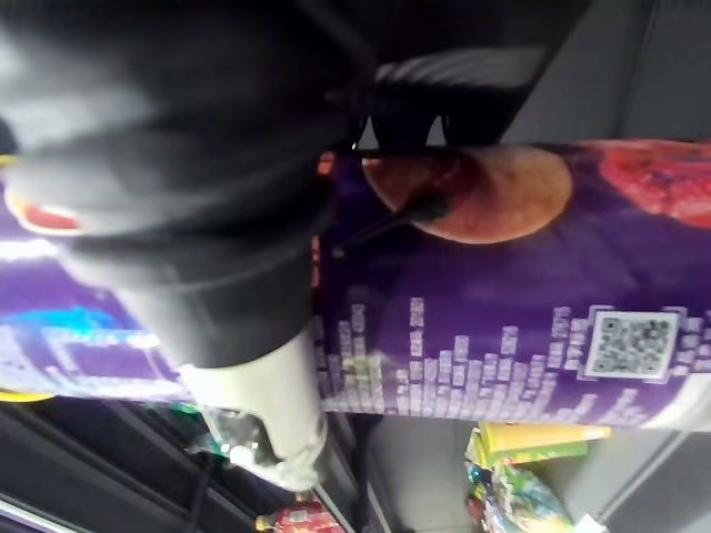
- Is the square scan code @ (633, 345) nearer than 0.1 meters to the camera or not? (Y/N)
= Y.
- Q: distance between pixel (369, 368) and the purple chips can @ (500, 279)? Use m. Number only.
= 0.036
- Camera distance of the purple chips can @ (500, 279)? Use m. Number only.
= 0.074
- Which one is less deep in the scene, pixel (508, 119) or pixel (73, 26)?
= pixel (73, 26)
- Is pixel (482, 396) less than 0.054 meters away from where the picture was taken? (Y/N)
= N.
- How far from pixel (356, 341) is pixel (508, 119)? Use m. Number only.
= 0.068
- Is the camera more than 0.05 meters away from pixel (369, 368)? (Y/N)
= Y.
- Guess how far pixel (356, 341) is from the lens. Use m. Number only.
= 0.080
